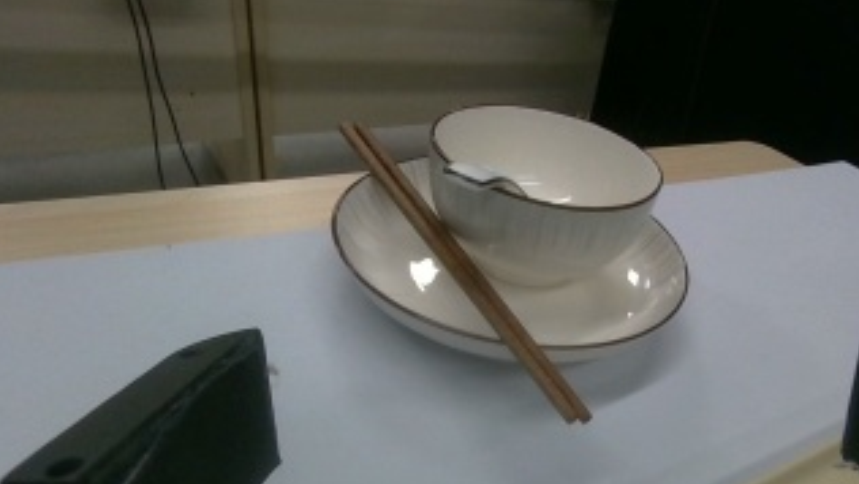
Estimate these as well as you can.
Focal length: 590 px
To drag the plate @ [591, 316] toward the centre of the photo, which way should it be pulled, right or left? left
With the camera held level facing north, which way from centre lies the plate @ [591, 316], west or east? east
